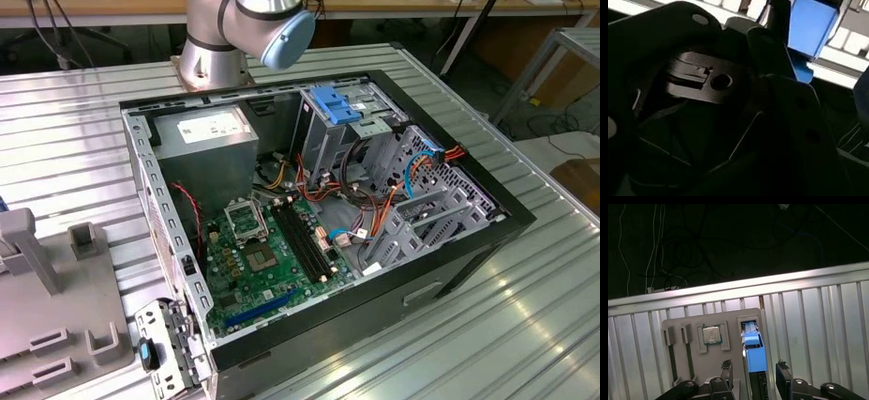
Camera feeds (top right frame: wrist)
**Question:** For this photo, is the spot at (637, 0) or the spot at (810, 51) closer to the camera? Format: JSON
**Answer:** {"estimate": "spot at (810, 51)"}

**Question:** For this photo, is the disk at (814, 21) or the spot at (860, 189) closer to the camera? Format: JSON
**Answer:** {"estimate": "spot at (860, 189)"}

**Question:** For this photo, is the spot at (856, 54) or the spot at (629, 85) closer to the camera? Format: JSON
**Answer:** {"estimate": "spot at (629, 85)"}

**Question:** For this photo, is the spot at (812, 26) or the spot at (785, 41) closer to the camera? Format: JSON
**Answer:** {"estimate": "spot at (785, 41)"}

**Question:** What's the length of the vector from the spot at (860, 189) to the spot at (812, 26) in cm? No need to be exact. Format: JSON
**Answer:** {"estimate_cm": 10}

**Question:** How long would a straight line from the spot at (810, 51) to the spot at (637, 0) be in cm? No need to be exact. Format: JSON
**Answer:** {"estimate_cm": 22}

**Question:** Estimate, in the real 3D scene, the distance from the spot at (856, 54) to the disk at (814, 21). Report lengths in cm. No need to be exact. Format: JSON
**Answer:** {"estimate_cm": 20}

